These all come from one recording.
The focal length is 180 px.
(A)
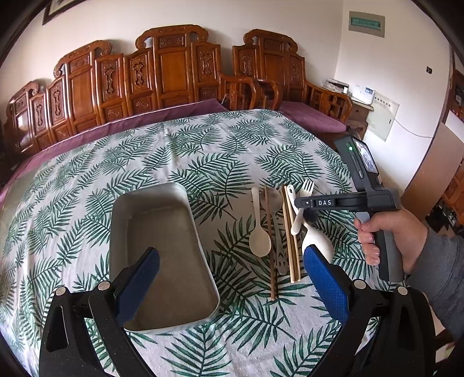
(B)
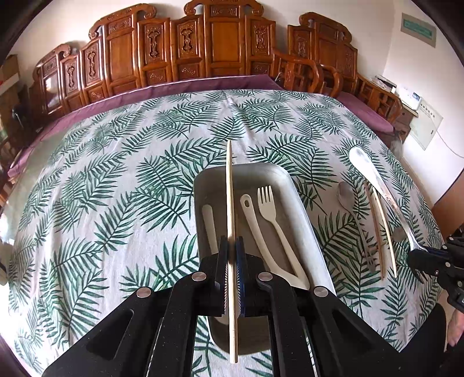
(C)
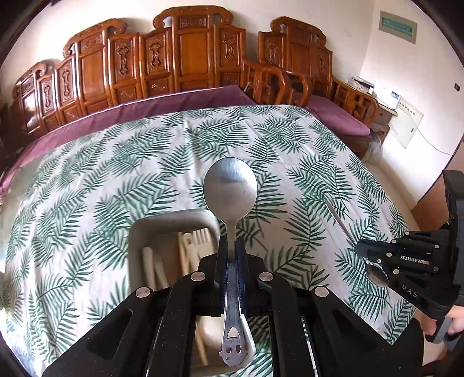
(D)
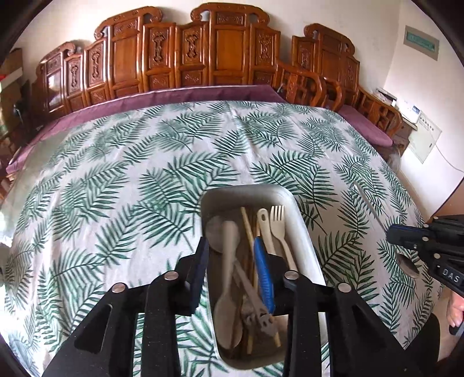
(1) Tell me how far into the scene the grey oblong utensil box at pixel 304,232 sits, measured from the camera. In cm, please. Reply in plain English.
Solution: The grey oblong utensil box at pixel 304,232 appears at a camera distance of 19.6 cm.
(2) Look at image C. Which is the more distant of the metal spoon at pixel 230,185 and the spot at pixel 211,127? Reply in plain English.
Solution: Comparing the metal spoon at pixel 230,185 with the spot at pixel 211,127, the object at greater depth is the spot at pixel 211,127.
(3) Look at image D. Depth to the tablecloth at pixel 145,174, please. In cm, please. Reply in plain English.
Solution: From the lens, the tablecloth at pixel 145,174 is about 30.7 cm away.
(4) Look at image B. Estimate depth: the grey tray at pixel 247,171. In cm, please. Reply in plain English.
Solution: The grey tray at pixel 247,171 lies at roughly 23.5 cm from the camera.
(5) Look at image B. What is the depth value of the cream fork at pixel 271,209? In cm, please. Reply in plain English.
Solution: The cream fork at pixel 271,209 is at a depth of 24.2 cm.
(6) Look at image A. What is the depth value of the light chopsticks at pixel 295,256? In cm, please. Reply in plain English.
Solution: The scene depth at the light chopsticks at pixel 295,256 is 24.6 cm.
